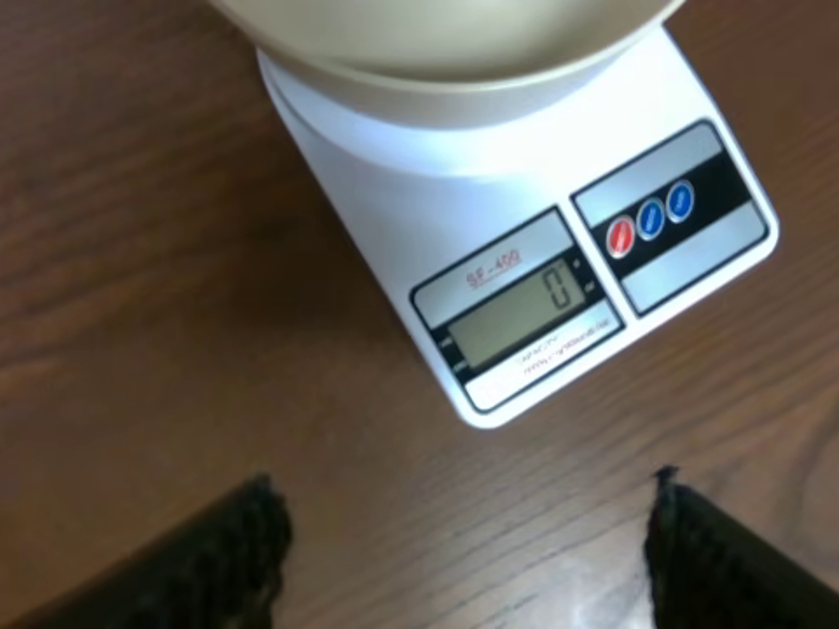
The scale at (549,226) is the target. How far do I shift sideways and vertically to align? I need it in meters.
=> right by 0.030 m, then up by 0.007 m
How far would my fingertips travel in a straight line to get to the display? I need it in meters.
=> approximately 0.131 m
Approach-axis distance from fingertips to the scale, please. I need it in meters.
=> approximately 0.139 m
